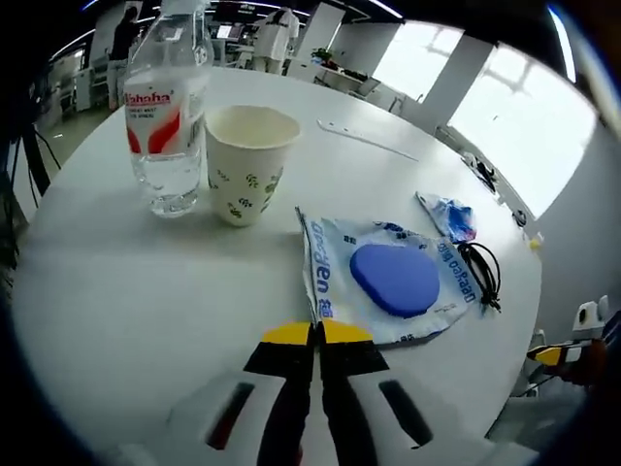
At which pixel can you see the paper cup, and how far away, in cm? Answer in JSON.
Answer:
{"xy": [247, 163], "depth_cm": 10.6}

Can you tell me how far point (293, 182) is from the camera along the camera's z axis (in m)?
0.223

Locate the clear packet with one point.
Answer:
(383, 282)

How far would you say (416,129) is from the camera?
93.9 centimetres

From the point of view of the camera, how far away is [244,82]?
0.467 m

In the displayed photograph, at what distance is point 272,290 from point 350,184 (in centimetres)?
17.8

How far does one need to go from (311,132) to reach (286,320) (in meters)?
0.314

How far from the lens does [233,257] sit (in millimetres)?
142

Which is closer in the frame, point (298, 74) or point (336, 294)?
point (336, 294)

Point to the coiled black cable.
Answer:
[483,274]

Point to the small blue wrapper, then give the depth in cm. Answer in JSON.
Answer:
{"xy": [446, 216], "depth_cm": 27.3}

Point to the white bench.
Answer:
(116, 290)

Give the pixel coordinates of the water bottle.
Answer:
(170, 122)

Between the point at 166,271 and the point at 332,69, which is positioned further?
the point at 332,69

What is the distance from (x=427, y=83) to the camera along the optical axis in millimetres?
2313

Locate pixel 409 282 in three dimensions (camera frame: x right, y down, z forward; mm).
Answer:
(83, 45, 166)

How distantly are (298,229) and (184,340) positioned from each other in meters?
0.130

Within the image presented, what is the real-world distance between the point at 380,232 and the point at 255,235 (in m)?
0.120

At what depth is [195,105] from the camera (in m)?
0.086

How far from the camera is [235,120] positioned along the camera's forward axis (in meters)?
0.133

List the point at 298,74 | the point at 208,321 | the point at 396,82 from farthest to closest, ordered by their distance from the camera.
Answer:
the point at 396,82, the point at 298,74, the point at 208,321

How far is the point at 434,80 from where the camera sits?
2185 mm

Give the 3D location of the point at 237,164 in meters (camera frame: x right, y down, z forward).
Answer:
(-0.045, -0.038, 0.105)
